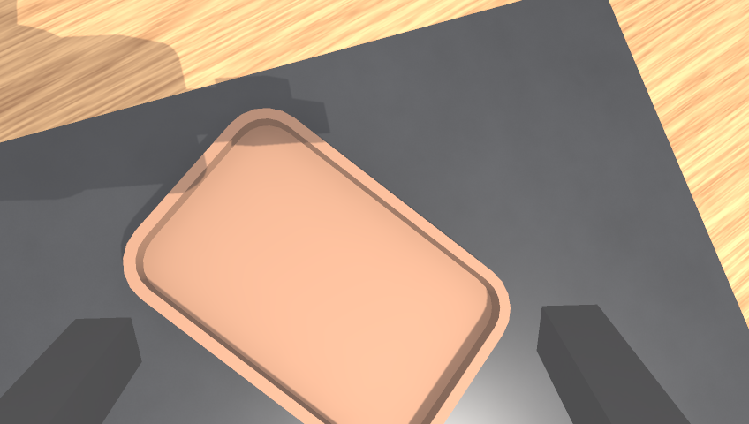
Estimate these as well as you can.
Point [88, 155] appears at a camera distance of 0.299 m.
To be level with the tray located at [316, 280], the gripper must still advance 0.158 m.
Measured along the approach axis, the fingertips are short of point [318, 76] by 0.229 m.
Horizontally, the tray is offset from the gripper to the left.
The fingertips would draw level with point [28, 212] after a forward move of 0.163 m.
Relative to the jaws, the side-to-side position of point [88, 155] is 0.161 m left.
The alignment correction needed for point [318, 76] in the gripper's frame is 0.025 m left and 0.037 m up.
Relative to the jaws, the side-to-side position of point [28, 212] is 0.191 m left.
